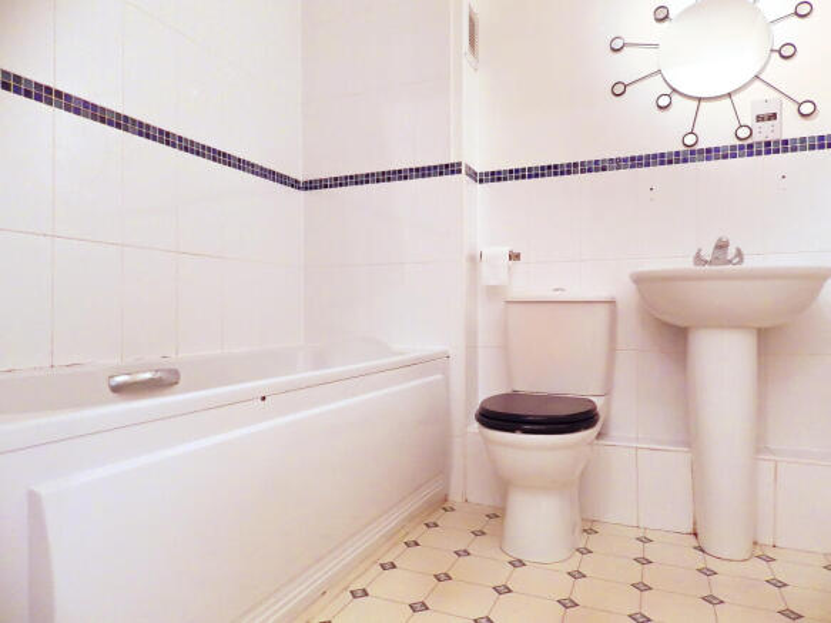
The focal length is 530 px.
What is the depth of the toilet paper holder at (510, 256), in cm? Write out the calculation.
Edges: (479, 255), (521, 255)
Actual size ≈ 16.8 cm
Size in pixels = 521 − 479 = 42 px
Distance = focal length × actual size ÷ size in pixels = 530 × 16.8 ÷ 42 = 212.0 cm
